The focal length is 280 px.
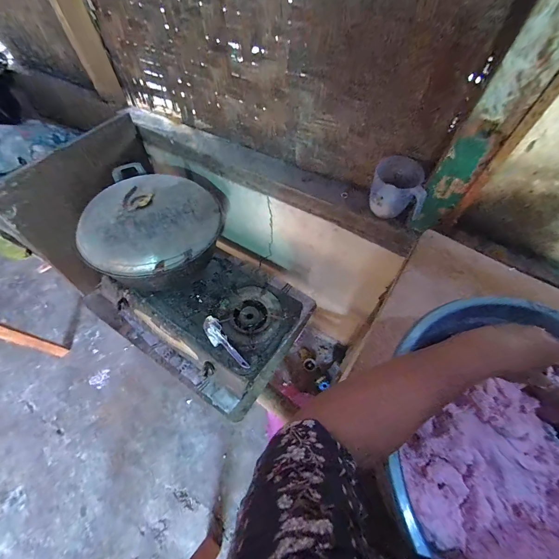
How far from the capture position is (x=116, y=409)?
4.428 ft

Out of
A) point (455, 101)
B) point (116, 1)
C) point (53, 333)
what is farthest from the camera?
point (53, 333)

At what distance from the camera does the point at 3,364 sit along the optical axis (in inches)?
57.30

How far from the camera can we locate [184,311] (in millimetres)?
1008

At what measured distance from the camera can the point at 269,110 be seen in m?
0.916

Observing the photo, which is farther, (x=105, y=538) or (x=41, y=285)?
(x=41, y=285)

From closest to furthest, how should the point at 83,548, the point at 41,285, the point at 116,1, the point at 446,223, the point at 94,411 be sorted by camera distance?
the point at 446,223
the point at 116,1
the point at 83,548
the point at 94,411
the point at 41,285

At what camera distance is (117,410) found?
134.7 cm

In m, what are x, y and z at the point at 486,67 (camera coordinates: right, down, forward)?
(0.423, -0.431, 0.580)

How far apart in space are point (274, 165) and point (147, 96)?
668 millimetres

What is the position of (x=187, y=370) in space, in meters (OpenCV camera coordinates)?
(-0.317, 0.315, 0.985)

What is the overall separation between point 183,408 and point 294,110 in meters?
1.319

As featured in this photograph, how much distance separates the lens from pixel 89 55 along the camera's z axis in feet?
3.470

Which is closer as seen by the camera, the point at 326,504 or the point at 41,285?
the point at 326,504

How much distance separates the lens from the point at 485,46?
558 millimetres

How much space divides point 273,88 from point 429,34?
0.424 meters

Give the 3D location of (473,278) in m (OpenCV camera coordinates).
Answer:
(0.444, -0.003, 0.653)

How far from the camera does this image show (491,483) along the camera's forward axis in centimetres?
38.5

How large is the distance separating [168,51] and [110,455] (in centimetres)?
161.3

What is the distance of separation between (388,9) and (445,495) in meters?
0.877

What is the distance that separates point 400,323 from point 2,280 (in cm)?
228.1

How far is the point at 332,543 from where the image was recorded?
0.172 meters
